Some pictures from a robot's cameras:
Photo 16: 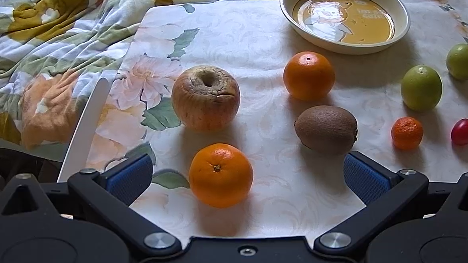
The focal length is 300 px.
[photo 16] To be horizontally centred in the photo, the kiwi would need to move left.
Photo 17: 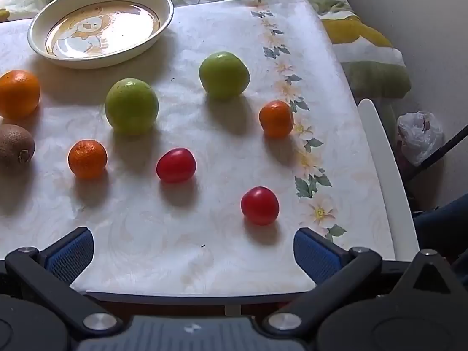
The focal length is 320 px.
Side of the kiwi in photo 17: left.
